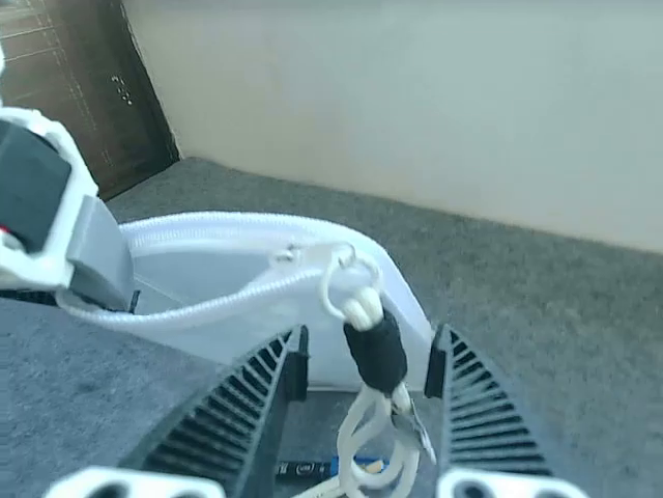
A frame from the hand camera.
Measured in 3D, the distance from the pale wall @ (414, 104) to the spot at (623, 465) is 330 mm.
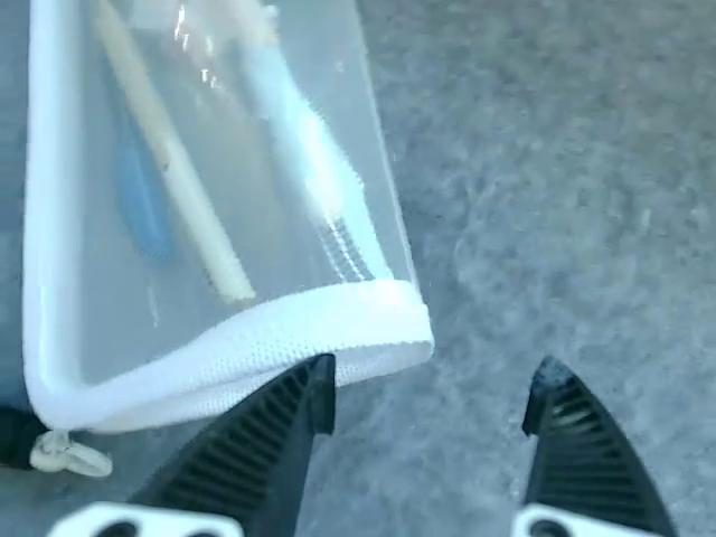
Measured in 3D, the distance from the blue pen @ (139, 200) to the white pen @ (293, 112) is 68 mm.
